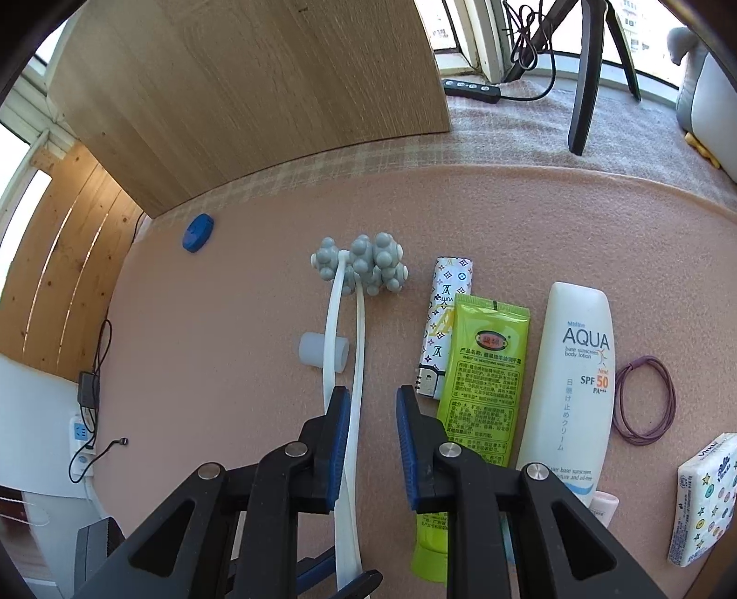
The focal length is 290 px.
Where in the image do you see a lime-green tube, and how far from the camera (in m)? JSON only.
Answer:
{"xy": [478, 380], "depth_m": 0.131}

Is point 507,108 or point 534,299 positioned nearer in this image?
point 534,299

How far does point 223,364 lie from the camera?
219 millimetres

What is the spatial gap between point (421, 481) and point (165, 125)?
1.408 ft

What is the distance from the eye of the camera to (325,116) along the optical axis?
23.4 cm

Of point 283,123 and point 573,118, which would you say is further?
point 283,123

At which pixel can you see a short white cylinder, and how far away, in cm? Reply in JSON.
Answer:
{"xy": [311, 349], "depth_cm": 17.6}

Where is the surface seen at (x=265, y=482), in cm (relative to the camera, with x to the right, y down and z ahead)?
(-2.6, 4.6, 5.9)

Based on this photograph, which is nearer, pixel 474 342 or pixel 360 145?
pixel 474 342

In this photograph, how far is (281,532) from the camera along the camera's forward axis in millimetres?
44

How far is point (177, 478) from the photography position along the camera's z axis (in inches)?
7.76

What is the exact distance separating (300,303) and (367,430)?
103 millimetres

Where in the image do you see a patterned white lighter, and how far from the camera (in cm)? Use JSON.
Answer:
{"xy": [444, 324], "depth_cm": 15.2}

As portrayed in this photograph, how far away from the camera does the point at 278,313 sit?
21.4cm

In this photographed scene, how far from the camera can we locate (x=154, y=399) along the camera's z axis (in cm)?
24.8

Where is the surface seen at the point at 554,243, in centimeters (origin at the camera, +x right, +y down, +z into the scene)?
(11.8, -3.8, 15.3)

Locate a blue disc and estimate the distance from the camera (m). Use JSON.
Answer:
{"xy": [198, 233], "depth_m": 0.296}

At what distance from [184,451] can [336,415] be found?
0.225 m

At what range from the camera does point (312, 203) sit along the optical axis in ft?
0.809

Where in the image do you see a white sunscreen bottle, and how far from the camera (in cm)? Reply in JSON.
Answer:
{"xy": [573, 370], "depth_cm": 10.5}

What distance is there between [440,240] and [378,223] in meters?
0.050

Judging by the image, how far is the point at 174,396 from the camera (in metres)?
0.233
